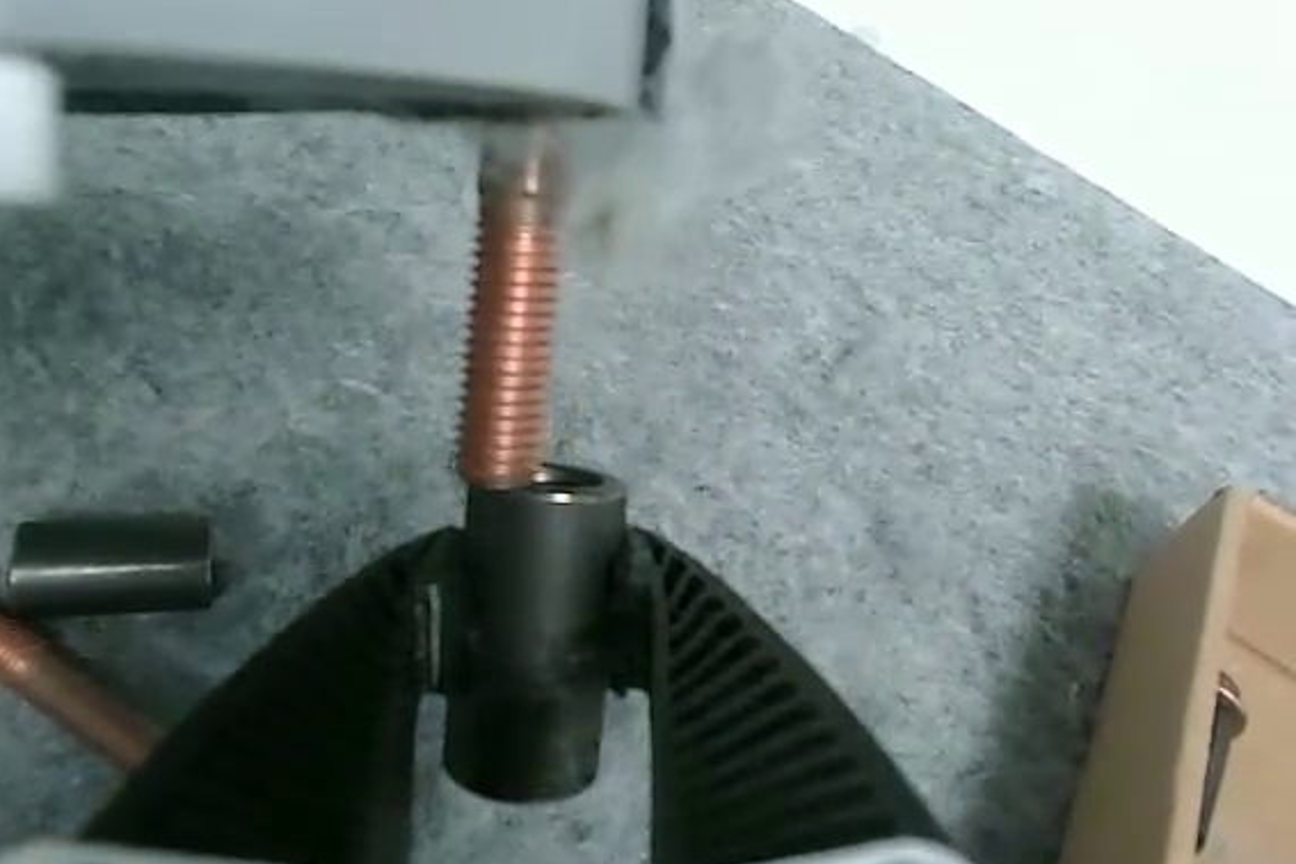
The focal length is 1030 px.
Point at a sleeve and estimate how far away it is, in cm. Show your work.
Pixel: (115, 561)
Opposite edges: (108, 515), (114, 613)
Size in pixels = √((114 - 108)² + (613 - 515)²) = 98 px
Physical size ≈ 1.8 cm
Distance from the camera = focal length · physical size / size in pixels = 1030 · 1.8 / 98 = 18.9 cm
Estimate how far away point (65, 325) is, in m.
0.236
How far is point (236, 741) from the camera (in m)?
0.085
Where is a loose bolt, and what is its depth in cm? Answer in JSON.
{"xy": [26, 659], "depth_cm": 17.9}
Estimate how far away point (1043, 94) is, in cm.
42.6
